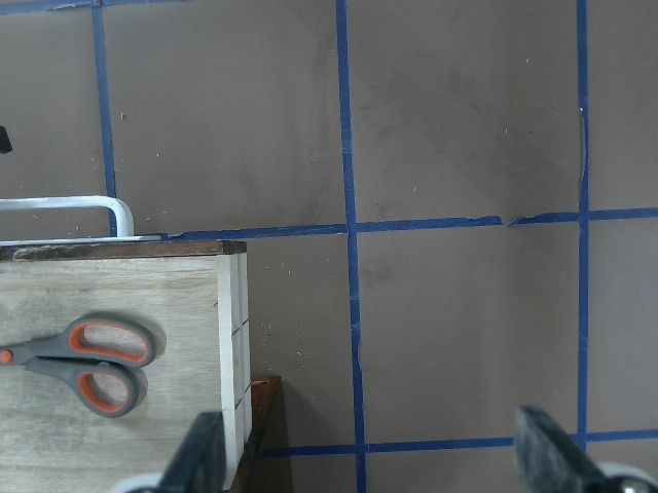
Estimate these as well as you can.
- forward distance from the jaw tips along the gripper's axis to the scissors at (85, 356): 20.5 cm
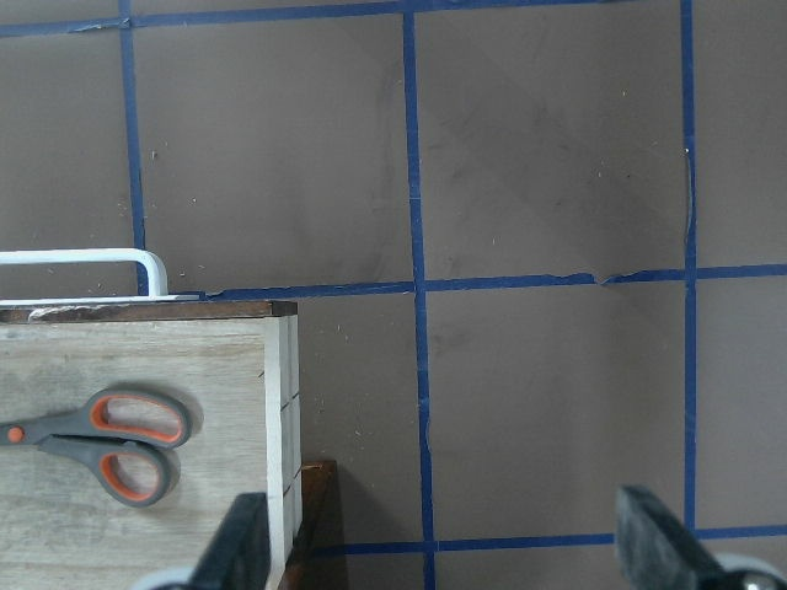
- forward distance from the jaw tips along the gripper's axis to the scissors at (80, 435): 22.0 cm
